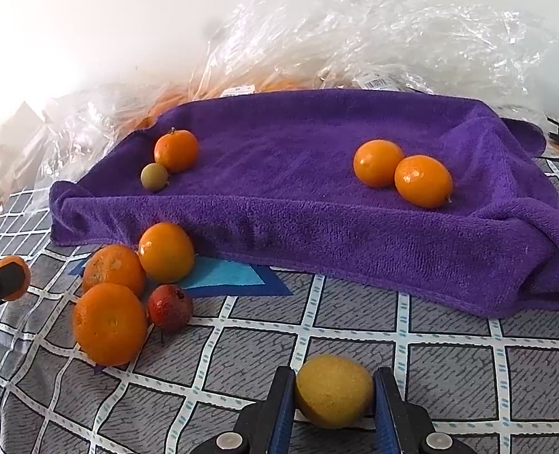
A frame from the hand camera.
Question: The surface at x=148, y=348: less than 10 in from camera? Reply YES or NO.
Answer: YES.

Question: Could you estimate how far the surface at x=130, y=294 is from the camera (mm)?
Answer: 155 mm.

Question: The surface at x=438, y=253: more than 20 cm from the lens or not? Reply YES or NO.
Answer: NO.

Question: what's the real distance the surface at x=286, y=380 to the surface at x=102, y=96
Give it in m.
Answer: 0.489 m.

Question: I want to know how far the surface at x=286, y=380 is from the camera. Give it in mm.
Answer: 98 mm.

